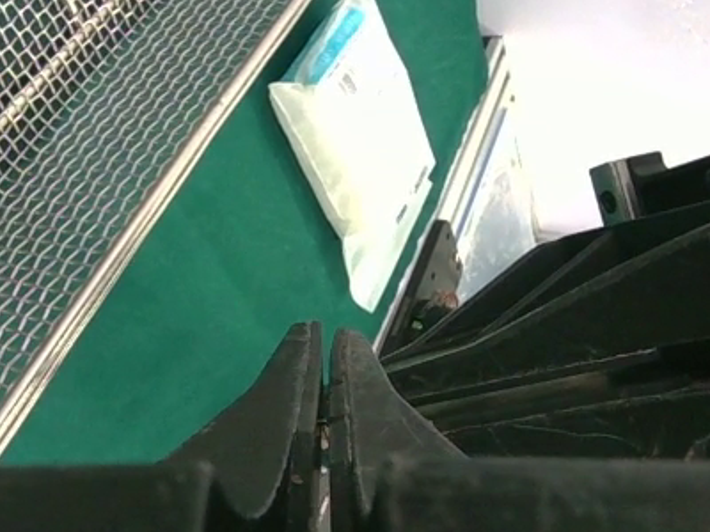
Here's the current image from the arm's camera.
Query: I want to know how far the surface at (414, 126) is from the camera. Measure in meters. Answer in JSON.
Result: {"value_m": 0.437}
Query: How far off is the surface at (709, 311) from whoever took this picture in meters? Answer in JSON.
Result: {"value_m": 0.133}
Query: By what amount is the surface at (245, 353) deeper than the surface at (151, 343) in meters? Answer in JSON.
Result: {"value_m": 0.064}
